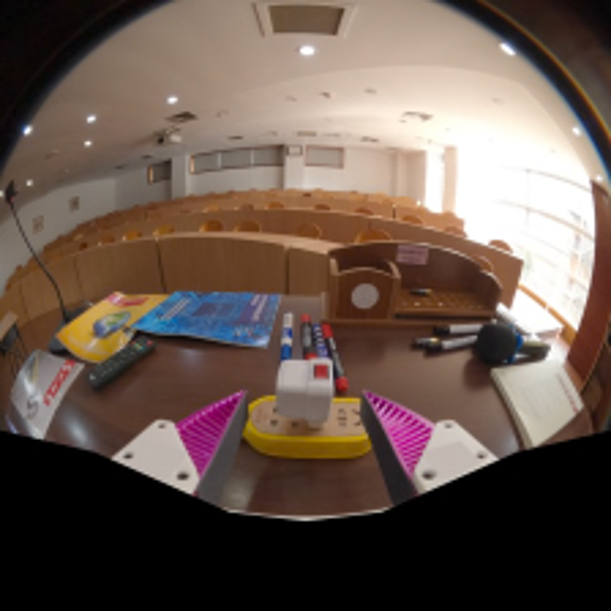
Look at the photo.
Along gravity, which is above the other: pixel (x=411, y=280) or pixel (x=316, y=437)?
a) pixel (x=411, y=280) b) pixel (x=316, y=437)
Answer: a) pixel (x=411, y=280)
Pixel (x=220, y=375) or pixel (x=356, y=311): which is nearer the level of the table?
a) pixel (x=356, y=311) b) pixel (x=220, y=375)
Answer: b) pixel (x=220, y=375)
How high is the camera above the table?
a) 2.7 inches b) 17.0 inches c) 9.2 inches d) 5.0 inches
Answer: c) 9.2 inches
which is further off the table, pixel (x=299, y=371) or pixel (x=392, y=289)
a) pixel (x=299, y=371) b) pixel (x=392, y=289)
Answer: a) pixel (x=299, y=371)
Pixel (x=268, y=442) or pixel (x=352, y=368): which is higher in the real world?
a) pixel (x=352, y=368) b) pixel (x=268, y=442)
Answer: b) pixel (x=268, y=442)
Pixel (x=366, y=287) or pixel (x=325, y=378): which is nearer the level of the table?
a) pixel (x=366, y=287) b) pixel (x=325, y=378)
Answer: a) pixel (x=366, y=287)
